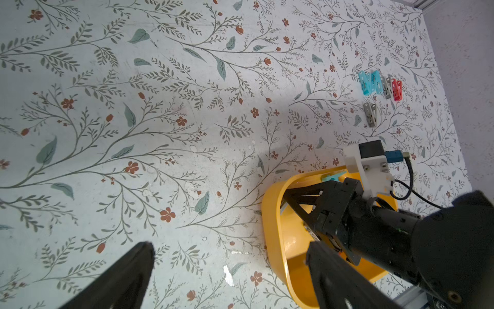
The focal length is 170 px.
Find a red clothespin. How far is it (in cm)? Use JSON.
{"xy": [395, 83], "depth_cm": 46.3}
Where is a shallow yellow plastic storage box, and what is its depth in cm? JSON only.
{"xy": [289, 238], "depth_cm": 29.1}
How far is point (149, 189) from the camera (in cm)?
23.5
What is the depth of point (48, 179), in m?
0.20
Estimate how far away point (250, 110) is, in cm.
30.4
